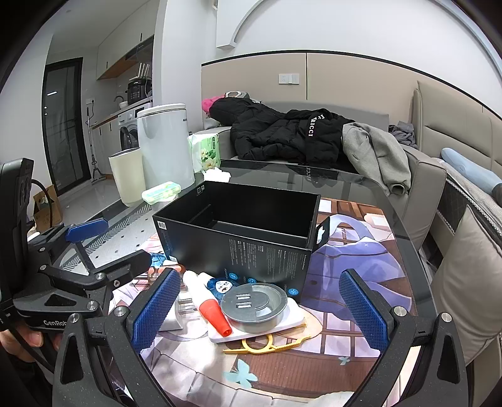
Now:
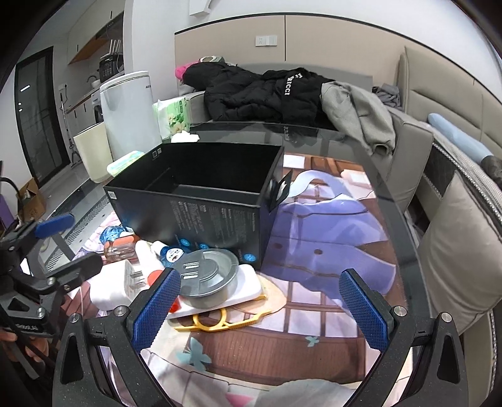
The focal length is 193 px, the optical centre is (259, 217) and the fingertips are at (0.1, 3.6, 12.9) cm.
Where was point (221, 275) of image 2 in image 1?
[270, 306]
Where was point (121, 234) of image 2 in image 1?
[164, 262]
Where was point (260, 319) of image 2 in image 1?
[301, 343]
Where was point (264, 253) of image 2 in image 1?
[302, 288]
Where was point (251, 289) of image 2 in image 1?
[295, 318]
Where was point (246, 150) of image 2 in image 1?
[287, 196]
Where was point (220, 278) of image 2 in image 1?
[270, 308]
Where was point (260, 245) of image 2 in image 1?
[304, 281]
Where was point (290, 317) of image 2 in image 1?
[326, 341]
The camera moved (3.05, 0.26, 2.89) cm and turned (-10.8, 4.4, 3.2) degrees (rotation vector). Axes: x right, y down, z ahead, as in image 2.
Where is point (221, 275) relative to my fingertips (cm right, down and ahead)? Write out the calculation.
In image 1: (270, 306)
Lens distortion: too large to triangulate
Depth by eye ≈ 13.3 cm
Right of the camera ≈ -2.8 cm
Down from the camera ≈ 4.2 cm
Offset = (right, down, depth) - fingertips = (-2.8, 4.2, 13.3) - (0.1, 3.6, 12.9) = (-2.9, 0.6, 0.4) cm
Is that point where the fingertips would close? maybe
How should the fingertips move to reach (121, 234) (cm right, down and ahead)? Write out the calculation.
In image 1: (164, 262)
Lens distortion: too large to triangulate
Depth by eye ≈ 18.3 cm
Right of the camera ≈ -16.3 cm
Down from the camera ≈ 2.0 cm
Offset = (right, down, depth) - fingertips = (-16.3, 2.0, 18.3) - (0.1, 3.6, 12.9) = (-16.4, -1.6, 5.4) cm
Is that point where the fingertips would close? no
